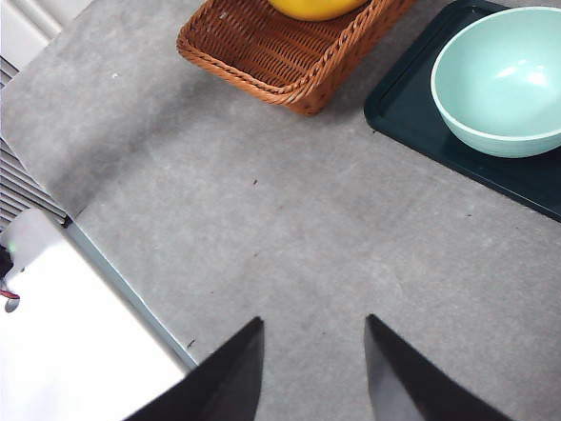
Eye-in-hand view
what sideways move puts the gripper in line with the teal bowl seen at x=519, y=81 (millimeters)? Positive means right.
+170

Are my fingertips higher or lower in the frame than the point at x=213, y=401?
higher

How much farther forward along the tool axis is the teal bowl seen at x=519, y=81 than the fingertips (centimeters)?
26.9

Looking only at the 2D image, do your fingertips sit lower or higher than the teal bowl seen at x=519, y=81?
lower

